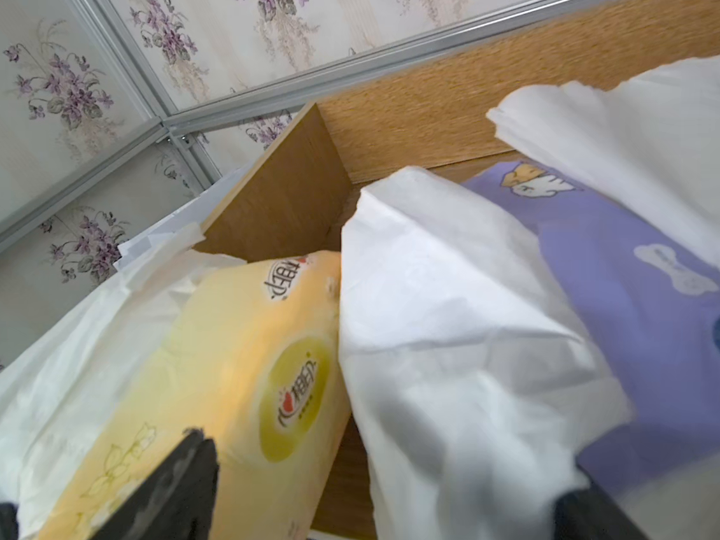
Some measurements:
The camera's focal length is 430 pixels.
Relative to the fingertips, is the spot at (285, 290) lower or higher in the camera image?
In the camera image, the spot at (285, 290) appears higher than the fingertips.
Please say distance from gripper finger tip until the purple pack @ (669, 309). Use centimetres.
I'd put it at 8.4 centimetres.
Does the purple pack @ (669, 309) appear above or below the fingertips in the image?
In the image, the purple pack @ (669, 309) is above the fingertips.
